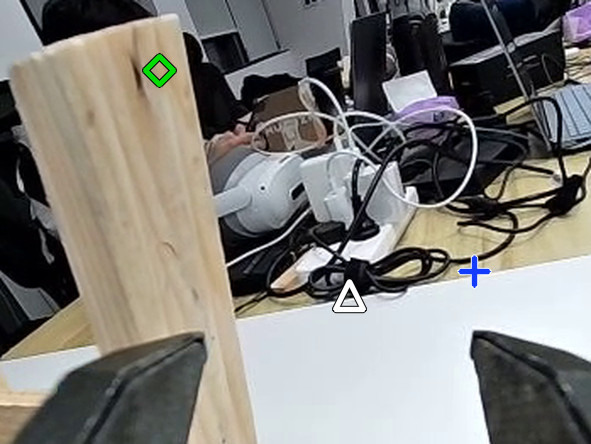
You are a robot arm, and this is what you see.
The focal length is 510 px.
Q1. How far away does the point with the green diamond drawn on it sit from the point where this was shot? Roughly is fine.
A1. ~13cm.

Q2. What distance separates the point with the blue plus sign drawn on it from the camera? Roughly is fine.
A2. ~47cm.

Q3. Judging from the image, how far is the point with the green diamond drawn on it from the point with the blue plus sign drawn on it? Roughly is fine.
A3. ~41cm.

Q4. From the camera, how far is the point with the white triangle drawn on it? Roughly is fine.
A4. ~51cm.

